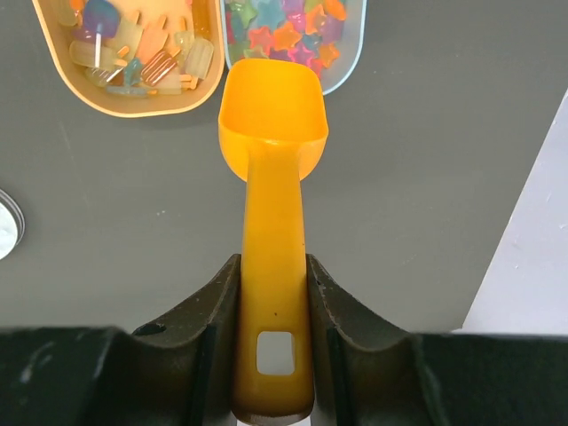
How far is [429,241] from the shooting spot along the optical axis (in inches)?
18.40

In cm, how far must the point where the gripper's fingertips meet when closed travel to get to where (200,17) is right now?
19.1

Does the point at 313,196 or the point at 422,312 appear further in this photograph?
the point at 422,312

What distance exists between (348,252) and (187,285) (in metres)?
0.194

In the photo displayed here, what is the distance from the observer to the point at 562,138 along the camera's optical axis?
0.412 m

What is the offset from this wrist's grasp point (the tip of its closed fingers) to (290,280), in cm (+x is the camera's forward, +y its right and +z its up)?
(-3.0, 0.6, -0.2)

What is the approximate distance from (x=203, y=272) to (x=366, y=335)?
0.329 m

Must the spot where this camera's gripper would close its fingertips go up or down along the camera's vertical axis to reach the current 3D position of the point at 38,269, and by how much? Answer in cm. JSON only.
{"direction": "down", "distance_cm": 3.0}

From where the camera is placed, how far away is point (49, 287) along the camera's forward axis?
1.097ft

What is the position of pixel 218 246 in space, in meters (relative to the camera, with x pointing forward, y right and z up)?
(0.367, -0.069, -0.032)

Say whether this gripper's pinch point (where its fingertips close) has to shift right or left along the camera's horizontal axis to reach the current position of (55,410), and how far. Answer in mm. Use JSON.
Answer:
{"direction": "left", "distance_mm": 16}

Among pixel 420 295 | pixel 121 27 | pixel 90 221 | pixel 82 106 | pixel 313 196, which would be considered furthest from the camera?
pixel 420 295

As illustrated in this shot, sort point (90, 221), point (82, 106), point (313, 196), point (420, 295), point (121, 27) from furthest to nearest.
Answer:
point (420, 295) > point (313, 196) > point (90, 221) > point (82, 106) > point (121, 27)

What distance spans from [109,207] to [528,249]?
1.724 ft

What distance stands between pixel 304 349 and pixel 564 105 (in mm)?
467

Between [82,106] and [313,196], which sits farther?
[313,196]

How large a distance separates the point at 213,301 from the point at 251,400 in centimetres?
3.4

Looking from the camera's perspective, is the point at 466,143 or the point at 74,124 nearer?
the point at 74,124

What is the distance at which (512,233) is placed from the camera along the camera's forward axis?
0.496 m

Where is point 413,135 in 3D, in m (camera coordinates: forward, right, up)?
(0.365, 0.136, 0.085)

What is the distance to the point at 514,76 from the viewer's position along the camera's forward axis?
362 millimetres

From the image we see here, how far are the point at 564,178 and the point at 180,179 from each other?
44.5 cm

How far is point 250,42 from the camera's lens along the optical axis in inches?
10.06

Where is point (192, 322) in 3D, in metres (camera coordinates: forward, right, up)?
(0.079, -0.021, -0.024)

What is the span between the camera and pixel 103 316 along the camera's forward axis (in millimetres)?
372

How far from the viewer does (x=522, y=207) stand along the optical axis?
47.4 centimetres

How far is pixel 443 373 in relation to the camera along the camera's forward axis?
0.105 feet
